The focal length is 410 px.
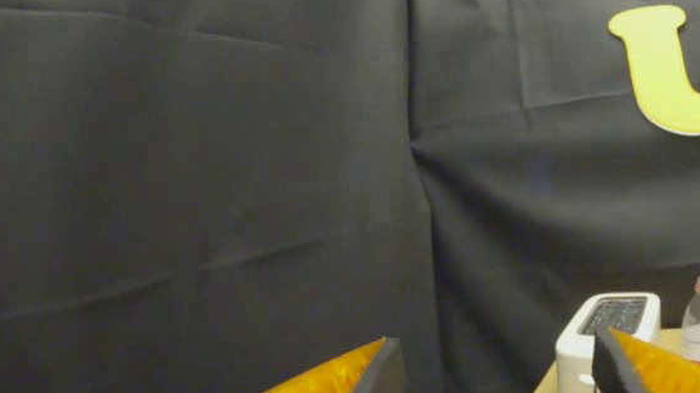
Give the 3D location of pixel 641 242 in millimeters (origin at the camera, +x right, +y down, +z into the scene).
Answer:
(553, 120, 626)

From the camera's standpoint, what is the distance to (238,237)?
0.615 m

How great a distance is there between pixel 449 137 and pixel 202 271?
0.617 m

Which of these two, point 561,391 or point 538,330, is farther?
point 538,330

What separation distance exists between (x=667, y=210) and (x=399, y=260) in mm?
565

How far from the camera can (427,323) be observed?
0.864 m

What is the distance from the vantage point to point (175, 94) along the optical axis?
56.8 centimetres

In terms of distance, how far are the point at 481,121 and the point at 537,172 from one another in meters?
0.183

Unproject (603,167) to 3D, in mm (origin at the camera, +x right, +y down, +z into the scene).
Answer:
(491, -59, 668)

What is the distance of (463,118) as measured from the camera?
2.829 feet

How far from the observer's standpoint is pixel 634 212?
63.4 centimetres

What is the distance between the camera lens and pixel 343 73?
2.634 feet

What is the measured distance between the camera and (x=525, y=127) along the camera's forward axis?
2.525 ft

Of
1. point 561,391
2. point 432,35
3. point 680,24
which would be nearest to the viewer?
point 561,391

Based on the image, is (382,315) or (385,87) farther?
(385,87)

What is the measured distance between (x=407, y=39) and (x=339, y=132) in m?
0.409

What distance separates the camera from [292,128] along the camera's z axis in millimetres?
709

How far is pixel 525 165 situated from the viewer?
2.534 feet

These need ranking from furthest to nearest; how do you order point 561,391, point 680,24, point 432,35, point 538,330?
point 432,35, point 538,330, point 680,24, point 561,391

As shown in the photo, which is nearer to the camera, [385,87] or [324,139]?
[324,139]

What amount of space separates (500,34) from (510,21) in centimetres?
4.5

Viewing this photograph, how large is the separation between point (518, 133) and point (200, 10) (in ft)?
2.263

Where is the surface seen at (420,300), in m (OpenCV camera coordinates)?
(0.143, 0.264, 0.859)
